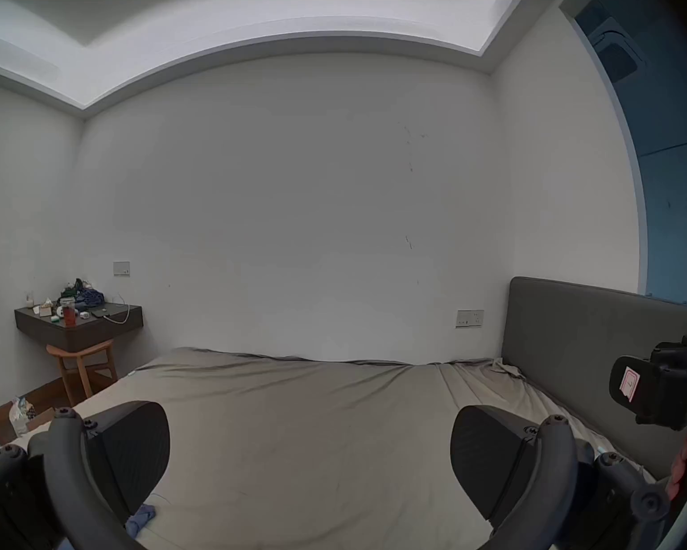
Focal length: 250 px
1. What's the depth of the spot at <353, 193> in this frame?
Roughly 50 in.
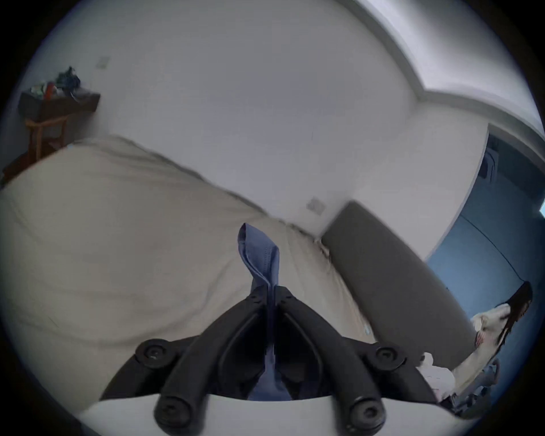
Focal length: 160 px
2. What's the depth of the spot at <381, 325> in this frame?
Roughly 27 in.
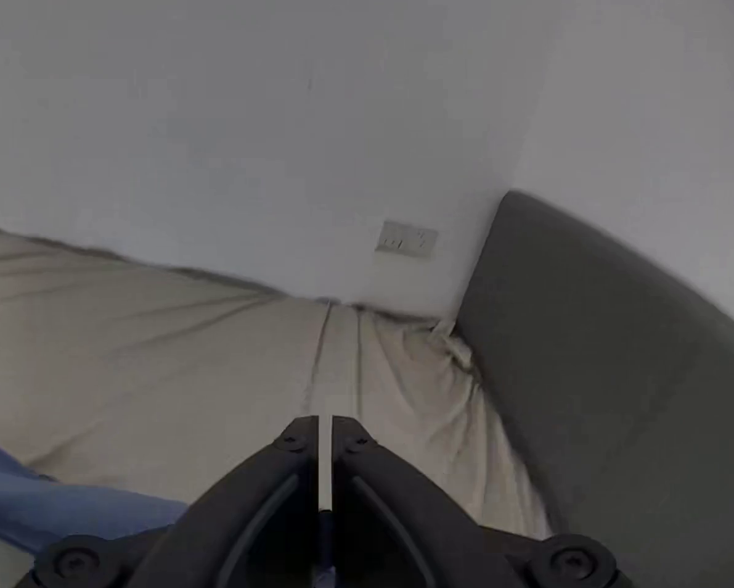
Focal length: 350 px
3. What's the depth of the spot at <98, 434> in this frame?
Roughly 18 in.
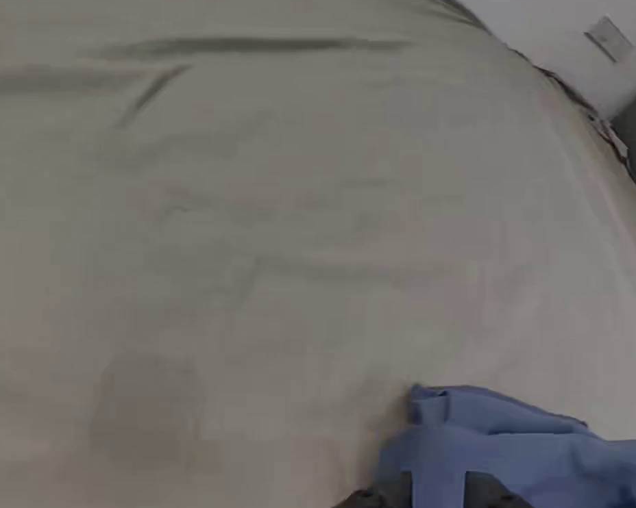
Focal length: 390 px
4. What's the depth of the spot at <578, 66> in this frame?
Roughly 41 in.
